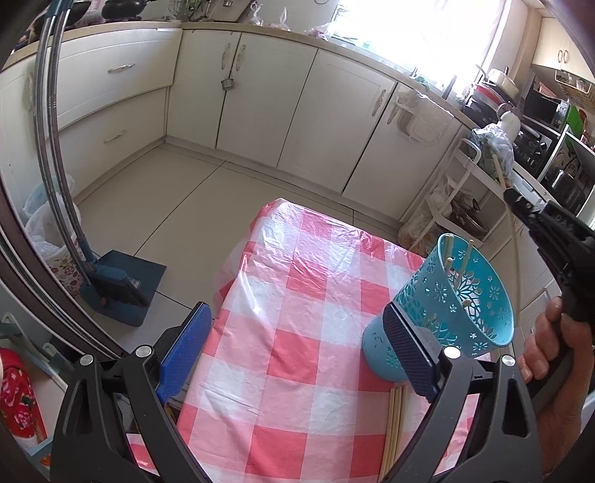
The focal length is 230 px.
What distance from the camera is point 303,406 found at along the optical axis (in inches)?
7.49

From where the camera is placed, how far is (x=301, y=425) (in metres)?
0.174

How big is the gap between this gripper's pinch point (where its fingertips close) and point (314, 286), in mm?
174

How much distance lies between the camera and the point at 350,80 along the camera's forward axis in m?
0.786

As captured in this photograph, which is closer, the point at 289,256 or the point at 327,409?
the point at 327,409

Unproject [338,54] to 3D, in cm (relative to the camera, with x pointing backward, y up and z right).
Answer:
(-71.5, 78.9, 18.2)

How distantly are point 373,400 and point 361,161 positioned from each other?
1.031m

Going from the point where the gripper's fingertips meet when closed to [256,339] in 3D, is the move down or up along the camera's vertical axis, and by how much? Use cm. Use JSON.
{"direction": "down", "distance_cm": 7.0}

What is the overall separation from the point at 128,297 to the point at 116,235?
1.398ft

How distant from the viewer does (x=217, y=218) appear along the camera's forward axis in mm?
913

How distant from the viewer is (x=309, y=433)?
169 millimetres

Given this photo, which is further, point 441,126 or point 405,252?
point 441,126

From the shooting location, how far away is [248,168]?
1202mm

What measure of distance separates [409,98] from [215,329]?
101.5 cm

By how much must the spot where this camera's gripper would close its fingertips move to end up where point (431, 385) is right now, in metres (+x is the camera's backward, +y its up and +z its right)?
(0.073, -0.016, 0.048)

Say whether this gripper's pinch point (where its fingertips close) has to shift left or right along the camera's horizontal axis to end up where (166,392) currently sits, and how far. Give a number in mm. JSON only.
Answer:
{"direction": "left", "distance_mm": 45}

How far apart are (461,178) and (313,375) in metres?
0.986

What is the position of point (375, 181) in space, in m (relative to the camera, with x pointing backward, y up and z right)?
(-1.087, 0.303, 0.404)

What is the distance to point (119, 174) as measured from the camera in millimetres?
883

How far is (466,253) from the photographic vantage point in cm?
21.0

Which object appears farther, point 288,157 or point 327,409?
point 288,157

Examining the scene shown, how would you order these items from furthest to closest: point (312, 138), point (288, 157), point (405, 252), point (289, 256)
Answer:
1. point (288, 157)
2. point (312, 138)
3. point (405, 252)
4. point (289, 256)

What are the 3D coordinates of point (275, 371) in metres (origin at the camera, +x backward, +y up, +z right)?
(-0.209, -0.135, -0.022)

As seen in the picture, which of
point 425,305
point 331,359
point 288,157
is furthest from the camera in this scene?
point 288,157

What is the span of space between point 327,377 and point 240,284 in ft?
0.489

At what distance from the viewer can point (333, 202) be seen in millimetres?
1245

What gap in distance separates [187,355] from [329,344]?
205 millimetres
